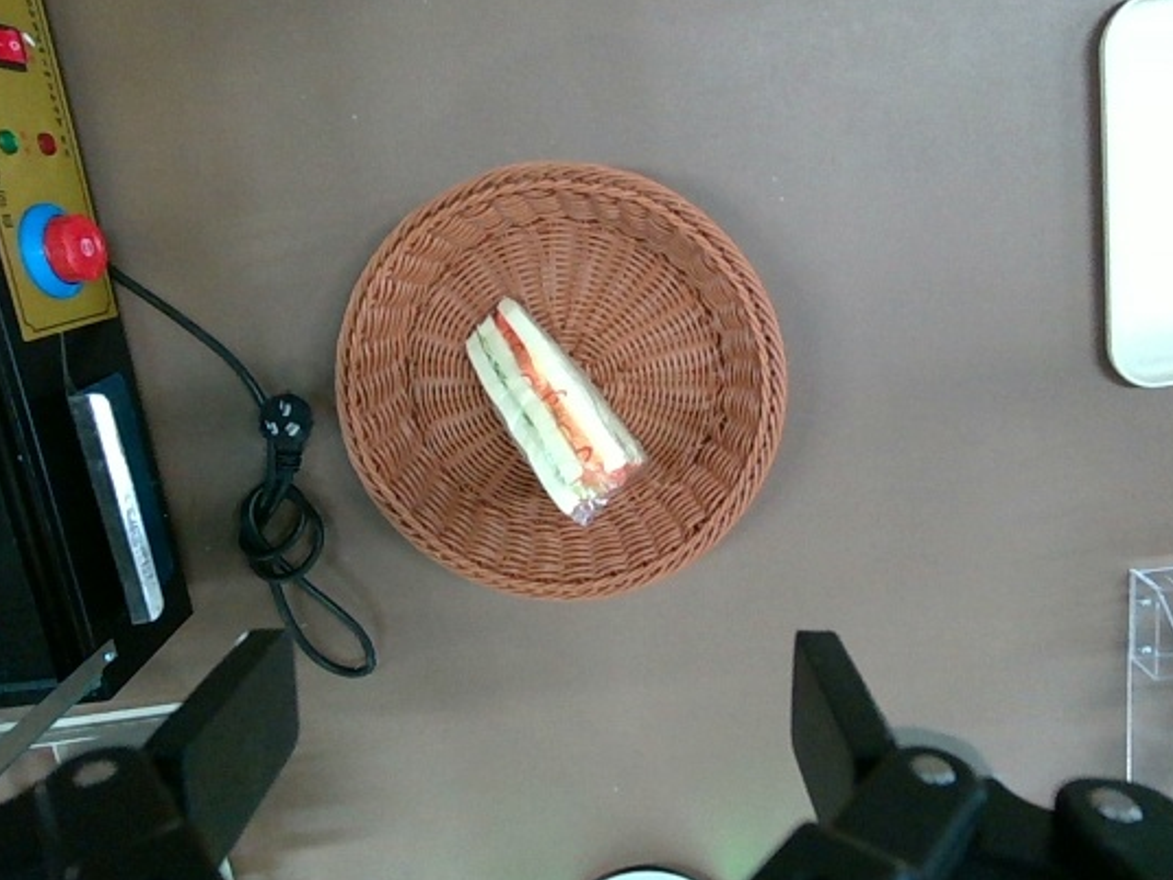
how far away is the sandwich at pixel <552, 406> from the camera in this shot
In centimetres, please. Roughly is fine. Close to 52 centimetres.
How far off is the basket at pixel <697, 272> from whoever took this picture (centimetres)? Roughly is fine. Approximately 56 centimetres.
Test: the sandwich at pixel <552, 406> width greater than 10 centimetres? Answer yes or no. no
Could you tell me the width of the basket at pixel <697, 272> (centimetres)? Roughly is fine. About 29 centimetres, judging by the image.
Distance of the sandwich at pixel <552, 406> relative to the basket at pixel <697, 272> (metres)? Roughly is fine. It comes to 0.13 metres.
